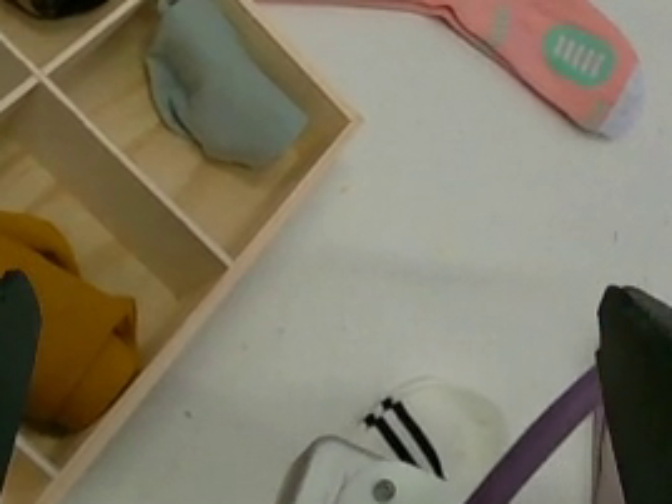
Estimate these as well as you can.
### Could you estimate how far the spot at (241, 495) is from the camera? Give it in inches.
16.9 inches

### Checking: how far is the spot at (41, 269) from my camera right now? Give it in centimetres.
35.7 centimetres

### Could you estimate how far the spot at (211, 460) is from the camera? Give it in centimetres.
42.7 centimetres

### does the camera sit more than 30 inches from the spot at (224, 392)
nope

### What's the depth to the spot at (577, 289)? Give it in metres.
0.599 metres

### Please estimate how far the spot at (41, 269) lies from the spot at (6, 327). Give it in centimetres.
22.7 centimetres

